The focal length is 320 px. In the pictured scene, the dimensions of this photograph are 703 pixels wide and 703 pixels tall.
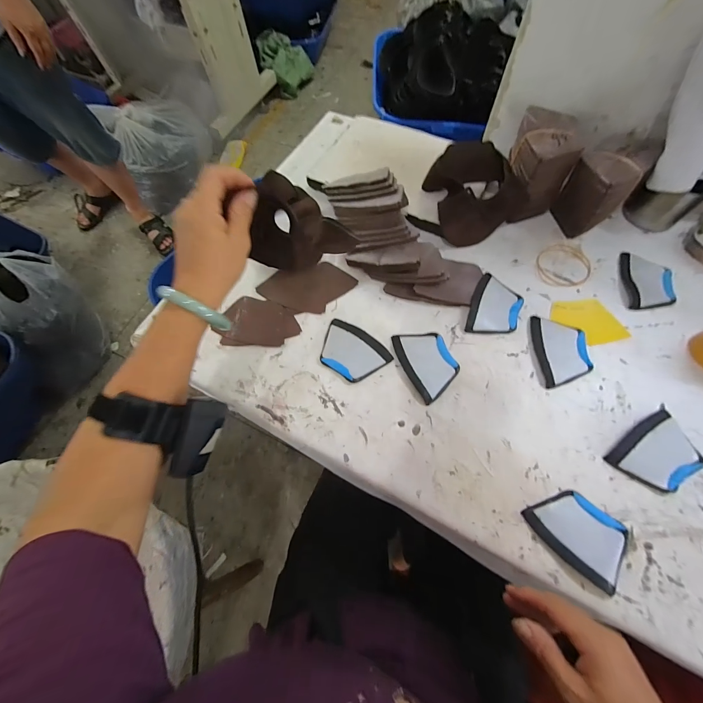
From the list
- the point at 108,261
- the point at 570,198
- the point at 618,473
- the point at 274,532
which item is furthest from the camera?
the point at 108,261

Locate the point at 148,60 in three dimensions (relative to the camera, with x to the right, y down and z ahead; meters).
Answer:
(-1.099, -1.577, 1.713)

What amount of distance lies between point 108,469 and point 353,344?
304 millimetres

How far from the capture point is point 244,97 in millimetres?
1585

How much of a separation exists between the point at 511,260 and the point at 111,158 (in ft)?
4.61

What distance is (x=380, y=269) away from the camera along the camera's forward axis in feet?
1.58

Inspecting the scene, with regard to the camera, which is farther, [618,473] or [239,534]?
[239,534]

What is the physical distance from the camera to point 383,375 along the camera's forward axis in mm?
448

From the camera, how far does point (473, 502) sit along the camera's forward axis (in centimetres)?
38.2

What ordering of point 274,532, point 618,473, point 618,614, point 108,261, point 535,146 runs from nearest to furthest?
point 618,614 < point 618,473 < point 535,146 < point 274,532 < point 108,261

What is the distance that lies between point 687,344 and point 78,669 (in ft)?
2.25

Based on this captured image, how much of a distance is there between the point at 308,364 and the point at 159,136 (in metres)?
1.48

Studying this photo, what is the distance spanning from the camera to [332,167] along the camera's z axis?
0.58 metres

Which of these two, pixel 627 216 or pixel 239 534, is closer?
pixel 627 216

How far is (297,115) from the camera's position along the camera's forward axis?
1743 mm

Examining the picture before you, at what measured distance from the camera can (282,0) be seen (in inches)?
62.85

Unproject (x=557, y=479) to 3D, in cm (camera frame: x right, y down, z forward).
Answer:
(25.0, 15.5, 38.4)

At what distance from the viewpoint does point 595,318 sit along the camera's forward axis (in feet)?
1.50

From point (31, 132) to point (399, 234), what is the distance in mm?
1443

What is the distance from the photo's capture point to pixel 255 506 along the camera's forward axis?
1036 mm

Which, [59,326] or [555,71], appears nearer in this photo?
[555,71]

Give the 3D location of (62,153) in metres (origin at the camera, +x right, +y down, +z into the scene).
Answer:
(-1.090, -0.747, 1.195)

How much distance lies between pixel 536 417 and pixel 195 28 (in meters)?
1.84
